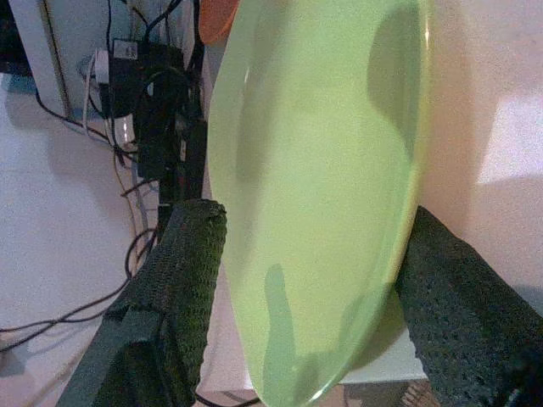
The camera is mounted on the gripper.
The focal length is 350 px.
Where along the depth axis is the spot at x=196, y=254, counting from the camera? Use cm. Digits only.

7.5

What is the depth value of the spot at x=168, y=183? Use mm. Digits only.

429

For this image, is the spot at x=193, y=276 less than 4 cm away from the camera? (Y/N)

N

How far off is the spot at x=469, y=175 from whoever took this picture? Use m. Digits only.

0.085

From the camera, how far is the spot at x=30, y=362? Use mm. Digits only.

479

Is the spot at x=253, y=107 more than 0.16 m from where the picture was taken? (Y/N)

Y

